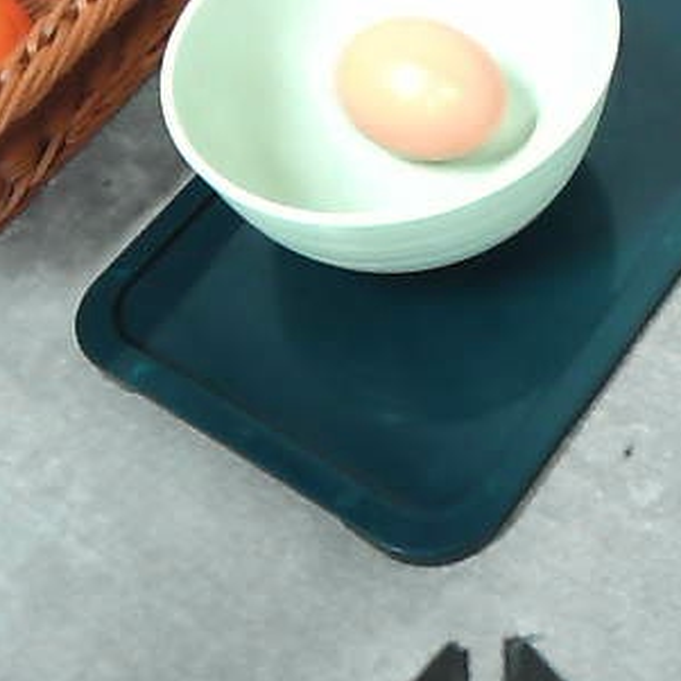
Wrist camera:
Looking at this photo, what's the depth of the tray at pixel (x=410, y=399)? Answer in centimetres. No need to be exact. roughly 31 cm
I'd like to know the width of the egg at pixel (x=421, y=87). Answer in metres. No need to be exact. roughly 0.06 m
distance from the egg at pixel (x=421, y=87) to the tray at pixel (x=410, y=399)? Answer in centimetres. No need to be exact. roughly 10 cm
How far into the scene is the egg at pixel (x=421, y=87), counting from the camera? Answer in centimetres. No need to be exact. roughly 32 cm
